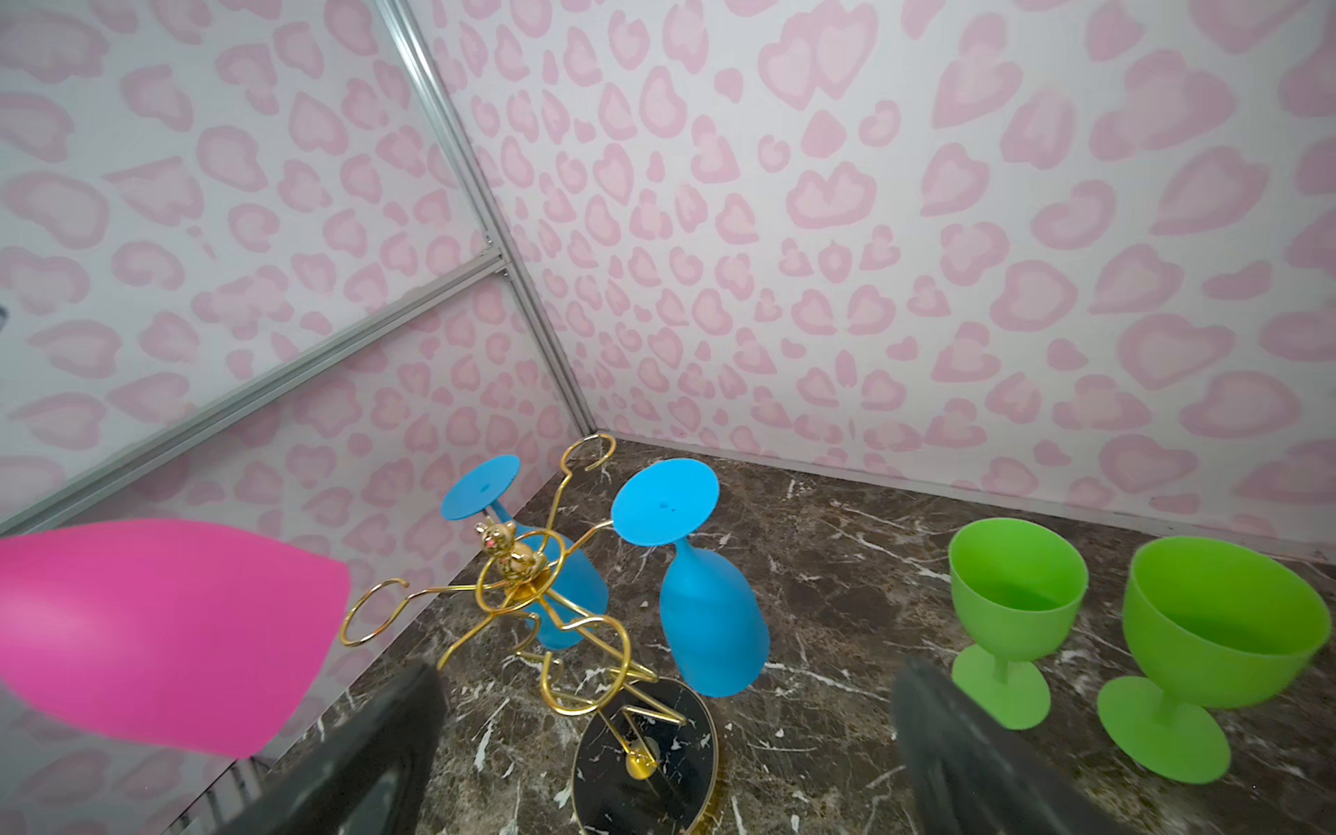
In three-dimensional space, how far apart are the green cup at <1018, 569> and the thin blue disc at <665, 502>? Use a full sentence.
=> A string stretched from the green cup at <1018, 569> to the thin blue disc at <665, 502> would measure 307 millimeters.
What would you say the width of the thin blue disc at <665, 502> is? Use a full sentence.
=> Side to side, the width of the thin blue disc at <665, 502> is about 75 millimeters.
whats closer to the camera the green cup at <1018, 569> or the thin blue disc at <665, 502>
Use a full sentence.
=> Comparing the green cup at <1018, 569> with the thin blue disc at <665, 502>, the nearer to the camera is the thin blue disc.
